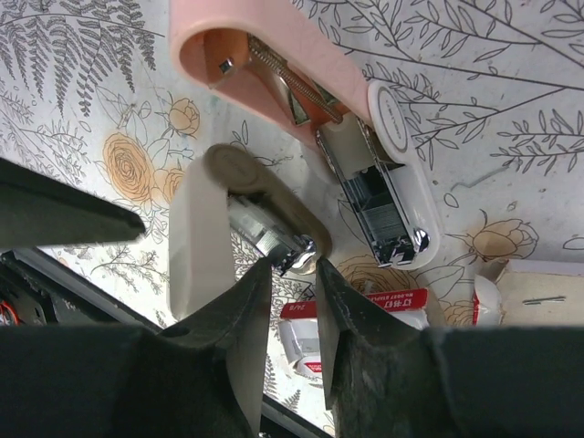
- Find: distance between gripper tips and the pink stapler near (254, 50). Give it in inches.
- 3.6 inches
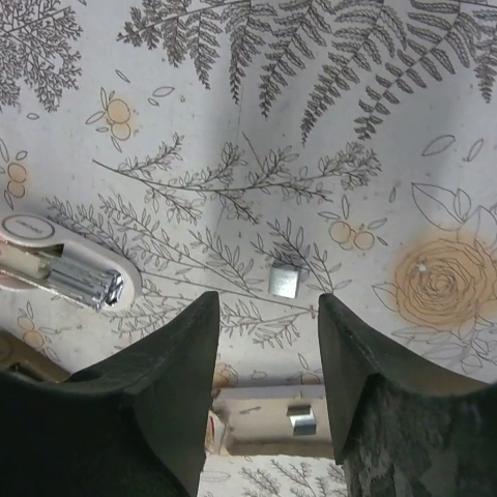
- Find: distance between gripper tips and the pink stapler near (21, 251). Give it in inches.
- 4.4 inches
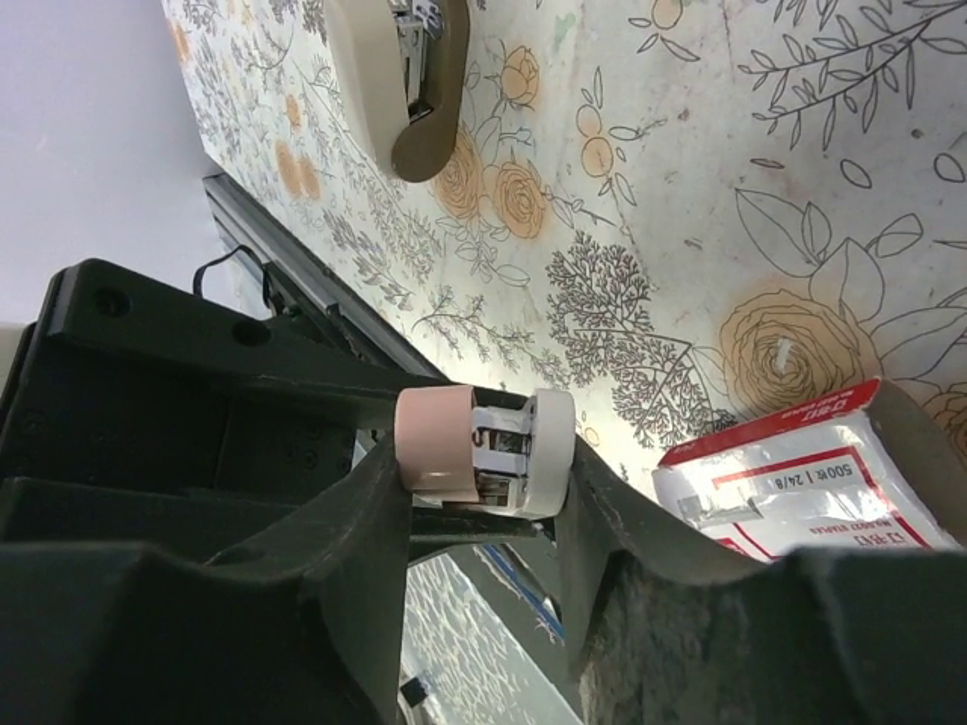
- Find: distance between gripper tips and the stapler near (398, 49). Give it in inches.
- 5.0 inches
